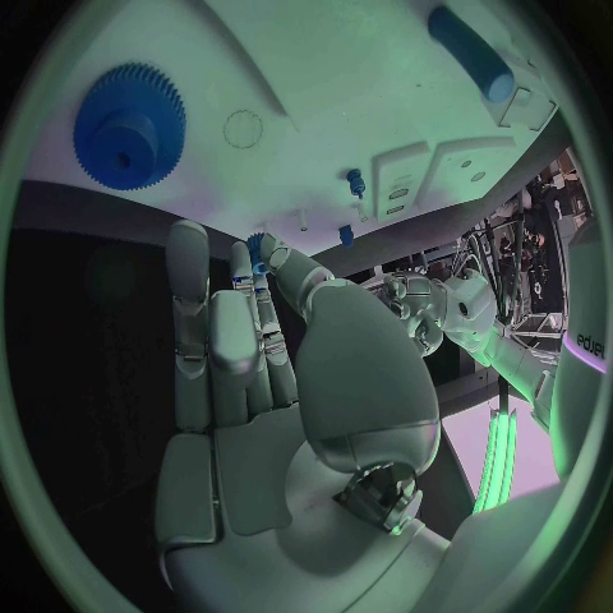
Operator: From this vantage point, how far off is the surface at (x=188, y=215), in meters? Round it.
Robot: It's roughly 0.12 m from the lens.
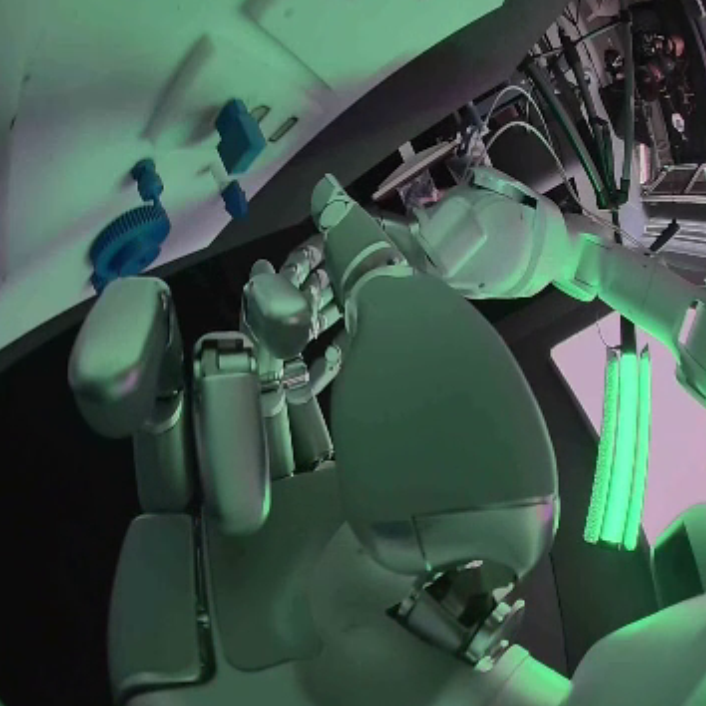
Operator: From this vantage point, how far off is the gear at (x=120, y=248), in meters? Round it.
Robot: It's roughly 0.12 m from the lens.
